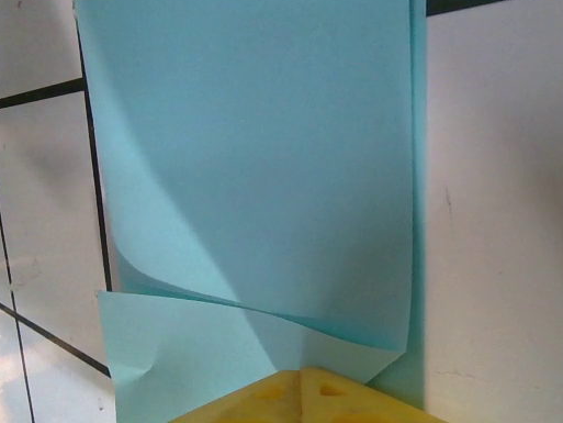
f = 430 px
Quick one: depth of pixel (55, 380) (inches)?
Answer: About 8 inches
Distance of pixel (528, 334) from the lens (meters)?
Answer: About 0.06 meters
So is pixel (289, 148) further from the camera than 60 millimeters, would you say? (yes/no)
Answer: Yes
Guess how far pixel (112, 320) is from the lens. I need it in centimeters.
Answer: About 15 centimeters
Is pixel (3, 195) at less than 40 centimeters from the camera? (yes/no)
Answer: Yes
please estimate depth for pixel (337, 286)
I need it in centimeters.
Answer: About 8 centimeters
